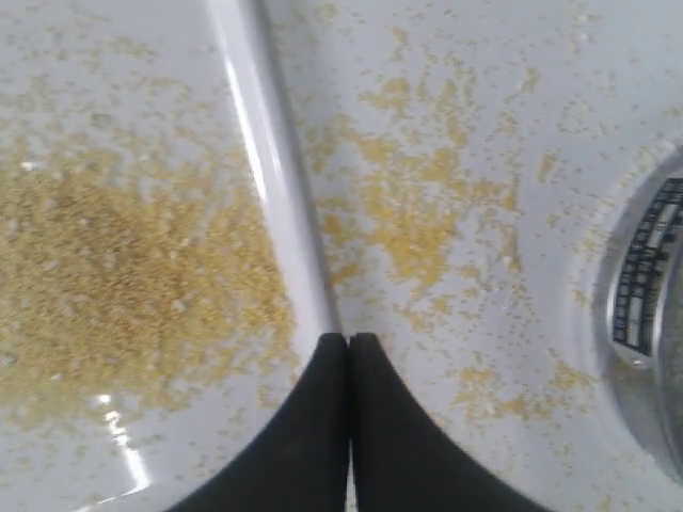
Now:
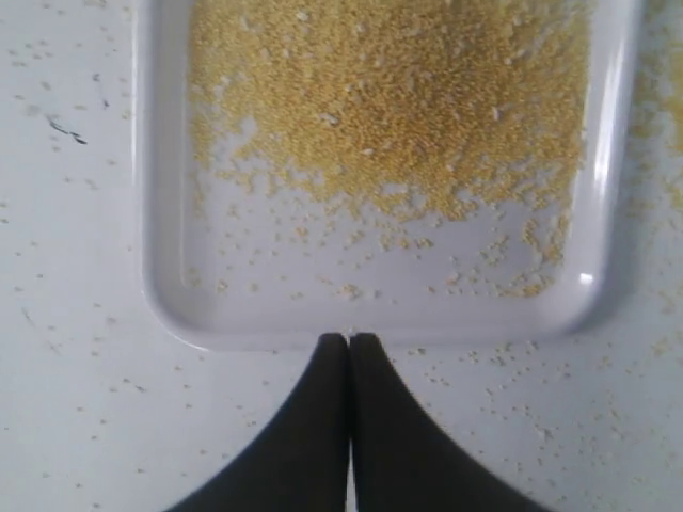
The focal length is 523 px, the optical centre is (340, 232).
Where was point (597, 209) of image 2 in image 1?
hidden
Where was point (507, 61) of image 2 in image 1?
[173, 254]
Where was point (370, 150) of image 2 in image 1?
[60, 374]
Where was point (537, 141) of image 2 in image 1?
[238, 314]
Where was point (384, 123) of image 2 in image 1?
[62, 348]
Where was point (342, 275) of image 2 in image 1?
[79, 488]
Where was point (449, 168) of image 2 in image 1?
[151, 366]
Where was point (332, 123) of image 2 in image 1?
[9, 361]
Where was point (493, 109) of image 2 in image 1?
[176, 302]
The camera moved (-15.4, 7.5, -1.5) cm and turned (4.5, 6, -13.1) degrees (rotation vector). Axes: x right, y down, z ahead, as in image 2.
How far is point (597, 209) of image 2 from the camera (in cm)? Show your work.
Same point in image 1: hidden, so can't triangulate
Depth by eye ~ 22.5 cm
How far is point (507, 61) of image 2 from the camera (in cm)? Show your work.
Same point in image 1: (173, 254)
Lens distortion: small
With the camera's turn undone = (173, 254) rotated by (-4.5, -6, 13.1) degrees = (105, 250)
Disparity in x = 105 - 507 = -402 px
Pixels from centre = 105 - 340 = -235 px
Depth = (focal length * move right - pixels from centre * move ahead) / disparity = (523 * (-15.4) - (-235) * (-1.5)) / (-402) = (-8054.2 - 352.5) / (-402) = -8406.7 / (-402) = 20.9 cm
